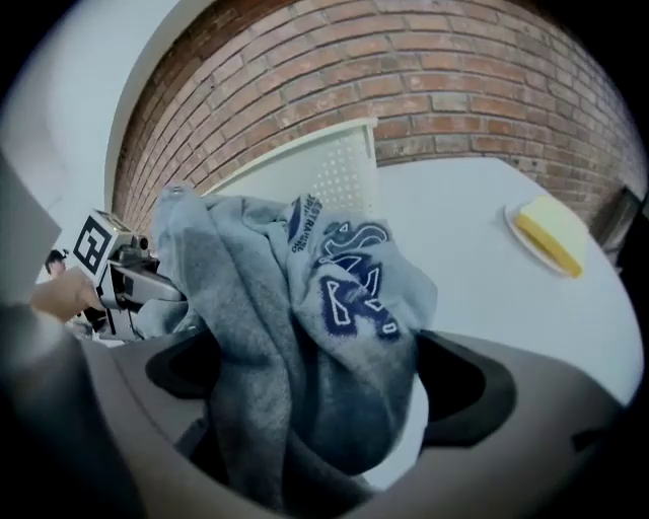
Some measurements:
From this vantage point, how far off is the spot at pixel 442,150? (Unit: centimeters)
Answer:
That's 30.5 centimeters.
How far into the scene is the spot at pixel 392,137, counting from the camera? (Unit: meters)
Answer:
Looks like 0.323 meters.
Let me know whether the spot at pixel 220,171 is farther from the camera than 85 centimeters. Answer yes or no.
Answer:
no
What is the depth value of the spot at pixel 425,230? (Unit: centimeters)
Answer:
24.0 centimeters, roughly.
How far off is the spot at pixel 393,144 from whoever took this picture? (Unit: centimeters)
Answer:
Looks like 33.7 centimeters.
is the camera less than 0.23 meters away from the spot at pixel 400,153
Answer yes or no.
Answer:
no
